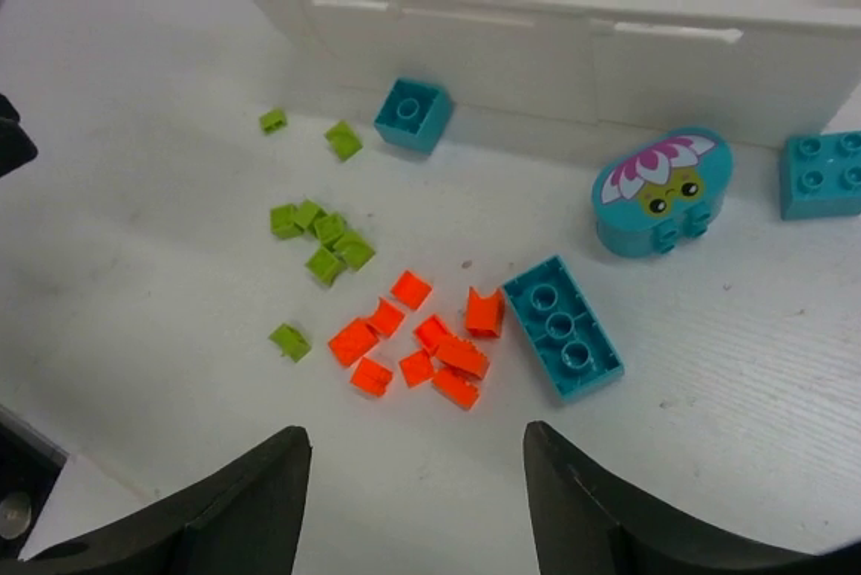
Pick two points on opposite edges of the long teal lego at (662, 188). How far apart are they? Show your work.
True size ≈ 4.7 cm
Opposite edges: (642, 147), (686, 236)
Apparent size = √((686 - 642)² + (236 - 147)²) = 99 px
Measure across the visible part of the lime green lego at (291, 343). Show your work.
True size ≈ 2.2 cm
Opposite edges: (276, 329), (304, 356)
Apparent size = √((304 - 276)² + (356 - 329)²) = 39 px
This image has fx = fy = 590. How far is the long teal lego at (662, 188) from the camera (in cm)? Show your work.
Depth = focal length × true size / apparent size = 590 × 4.7 / 99 = 28.0 cm
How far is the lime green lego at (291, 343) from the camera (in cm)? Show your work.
Depth = focal length × true size / apparent size = 590 × 2.2 / 39 = 33.3 cm
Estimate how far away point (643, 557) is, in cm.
6.6
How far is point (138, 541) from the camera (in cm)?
7.7
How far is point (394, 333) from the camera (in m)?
0.323
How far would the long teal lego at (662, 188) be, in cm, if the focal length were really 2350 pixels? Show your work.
Depth = focal length × true size / apparent size = 2350 × 4.7 / 99 = 111.6 cm
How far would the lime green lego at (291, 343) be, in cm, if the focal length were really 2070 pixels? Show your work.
Depth = focal length × true size / apparent size = 2070 × 2.2 / 39 = 116.8 cm
